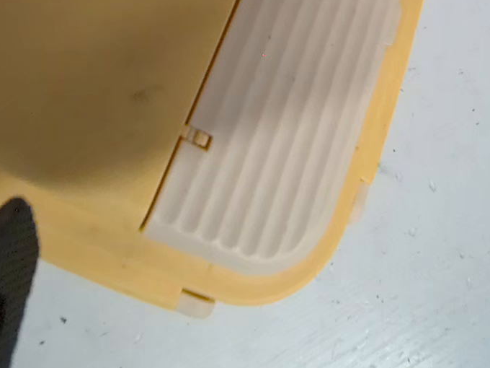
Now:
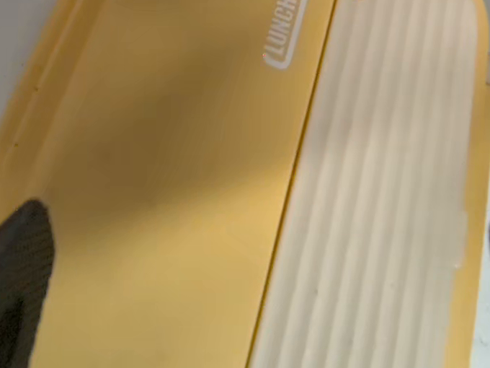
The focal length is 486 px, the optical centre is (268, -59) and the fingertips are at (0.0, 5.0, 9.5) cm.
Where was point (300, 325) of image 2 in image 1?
[252, 58]
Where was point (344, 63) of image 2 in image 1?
out of view
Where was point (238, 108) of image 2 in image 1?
out of view
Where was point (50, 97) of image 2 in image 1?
out of view
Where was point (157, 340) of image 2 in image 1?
[131, 45]
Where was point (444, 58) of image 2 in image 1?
out of view
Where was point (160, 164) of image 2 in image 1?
out of view
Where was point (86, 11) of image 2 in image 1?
out of view
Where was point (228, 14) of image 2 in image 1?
out of view
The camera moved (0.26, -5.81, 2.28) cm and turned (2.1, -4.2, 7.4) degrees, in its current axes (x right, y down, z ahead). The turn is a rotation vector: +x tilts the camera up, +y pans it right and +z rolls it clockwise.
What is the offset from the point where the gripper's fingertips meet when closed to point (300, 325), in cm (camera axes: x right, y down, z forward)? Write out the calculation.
Match in image 1: (252, 58)
Lens distortion: small
Corrected for the turn = (252, 58) rotated by (-2.1, 4.2, -7.4) degrees = (304, 76)
Shift in y = 76 - 325 = -249 px
Pixels from centre = 76 - (-59) = 135 px
Depth = (focal length * move down - pixels from centre * move ahead) / shift = (486 * (-5.81) - 135 * 2.28) / (-249) = (-2823.66 - 307.8) / (-249) = -3131.46 / (-249) = 12.6 cm
Right of the camera: about 0.8 cm
Down from the camera: about 9.3 cm
Offset = (right, down, depth) - fingertips = (0.8, 9.3, 12.6) - (0.0, 5.0, 9.5) = (0.8, 4.3, 3.1) cm
Between the fingers? no
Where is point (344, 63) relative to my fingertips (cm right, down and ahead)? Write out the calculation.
Match in image 1: out of view, so can't triangulate
Estimated depth: about 16.0 cm
Right of the camera: about 2.5 cm
Down from the camera: about 3.8 cm
Offset = (right, down, depth) - fingertips = (2.5, 3.8, 16.0) - (0.0, 5.0, 9.5) = (2.5, -1.2, 6.5) cm
Between the fingers? no
